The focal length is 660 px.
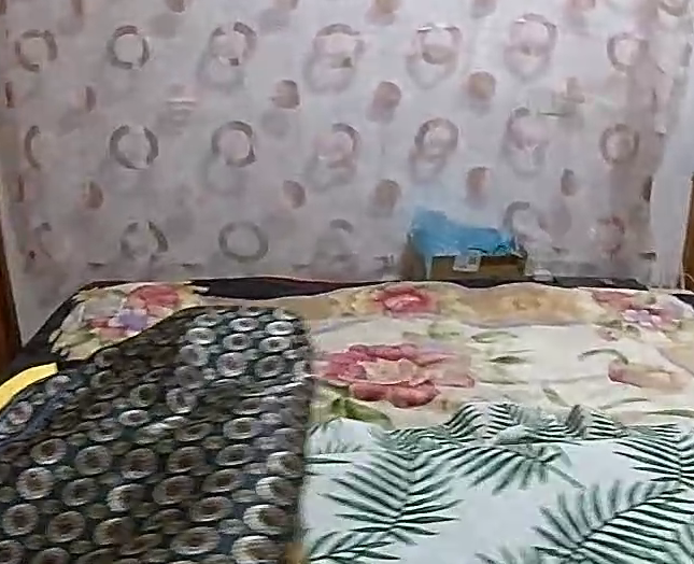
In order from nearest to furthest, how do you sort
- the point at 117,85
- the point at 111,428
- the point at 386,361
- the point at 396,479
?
the point at 111,428 < the point at 396,479 < the point at 386,361 < the point at 117,85

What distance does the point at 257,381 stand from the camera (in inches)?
14.80

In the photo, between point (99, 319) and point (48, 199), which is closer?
point (99, 319)

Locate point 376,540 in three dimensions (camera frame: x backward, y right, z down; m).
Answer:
(-0.345, 0.015, 0.142)

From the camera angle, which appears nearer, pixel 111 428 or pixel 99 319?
pixel 111 428

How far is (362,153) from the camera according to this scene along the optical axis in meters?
2.038

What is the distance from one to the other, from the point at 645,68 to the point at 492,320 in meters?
1.222

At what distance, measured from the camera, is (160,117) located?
194.1 cm

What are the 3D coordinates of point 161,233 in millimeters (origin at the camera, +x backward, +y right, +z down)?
(-2046, -582, -168)

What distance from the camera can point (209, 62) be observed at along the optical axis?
1.906 meters

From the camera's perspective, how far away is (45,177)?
76.91 inches

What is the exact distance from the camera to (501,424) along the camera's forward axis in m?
0.876

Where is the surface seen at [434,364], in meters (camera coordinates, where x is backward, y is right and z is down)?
(-1.168, 0.155, 0.145)

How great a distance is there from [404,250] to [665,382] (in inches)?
45.26

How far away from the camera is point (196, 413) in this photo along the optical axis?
0.344m

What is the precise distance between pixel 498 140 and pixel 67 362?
1.471m

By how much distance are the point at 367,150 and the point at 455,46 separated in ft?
1.402

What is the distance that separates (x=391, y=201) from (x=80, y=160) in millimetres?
990

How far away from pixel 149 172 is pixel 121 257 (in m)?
0.289

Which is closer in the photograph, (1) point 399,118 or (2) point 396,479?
(2) point 396,479

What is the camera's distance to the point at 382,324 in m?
1.326

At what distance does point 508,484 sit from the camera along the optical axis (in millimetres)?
388

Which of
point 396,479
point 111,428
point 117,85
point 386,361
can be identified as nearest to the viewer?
point 111,428
